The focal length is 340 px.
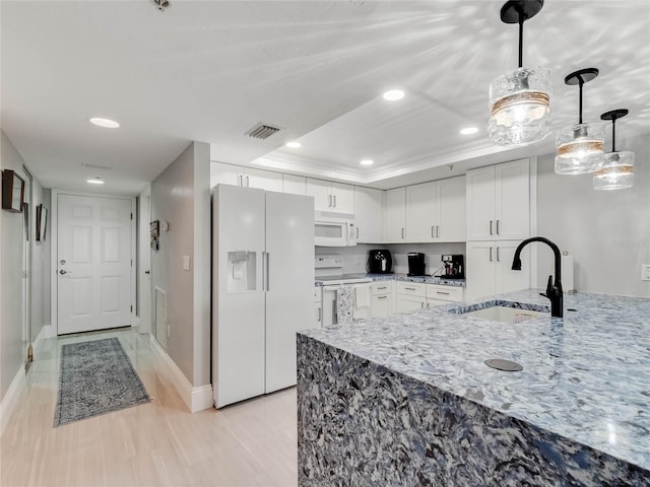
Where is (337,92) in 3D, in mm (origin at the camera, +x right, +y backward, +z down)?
(71, -1913, -848)

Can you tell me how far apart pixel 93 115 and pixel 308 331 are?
200 centimetres

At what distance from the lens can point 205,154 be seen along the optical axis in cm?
277

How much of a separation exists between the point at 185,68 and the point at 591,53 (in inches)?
78.4

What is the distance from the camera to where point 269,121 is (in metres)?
2.30

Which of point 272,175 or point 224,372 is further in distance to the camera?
point 272,175

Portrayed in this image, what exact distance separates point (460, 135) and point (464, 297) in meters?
1.80

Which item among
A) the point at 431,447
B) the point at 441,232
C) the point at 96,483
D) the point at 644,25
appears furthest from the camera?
the point at 441,232

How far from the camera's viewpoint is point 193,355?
9.02 ft

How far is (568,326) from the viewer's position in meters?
1.46

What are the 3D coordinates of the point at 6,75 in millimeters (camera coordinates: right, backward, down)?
(-1565, -1673, -826)

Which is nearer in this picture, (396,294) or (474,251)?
(474,251)

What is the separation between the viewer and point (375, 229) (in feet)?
16.1

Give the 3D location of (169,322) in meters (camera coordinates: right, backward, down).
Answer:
(-1.57, -3.43, 0.79)

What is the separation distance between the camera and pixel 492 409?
0.71 meters

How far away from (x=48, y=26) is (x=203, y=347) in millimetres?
2224

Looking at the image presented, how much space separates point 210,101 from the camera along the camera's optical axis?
202 centimetres

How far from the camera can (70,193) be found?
492cm

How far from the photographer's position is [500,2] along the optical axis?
129 centimetres

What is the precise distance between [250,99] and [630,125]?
2.79m

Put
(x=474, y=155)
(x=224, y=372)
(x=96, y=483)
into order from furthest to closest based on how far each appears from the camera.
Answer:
1. (x=474, y=155)
2. (x=224, y=372)
3. (x=96, y=483)

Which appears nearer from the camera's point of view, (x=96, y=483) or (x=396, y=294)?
(x=96, y=483)

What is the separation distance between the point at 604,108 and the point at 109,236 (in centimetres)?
605
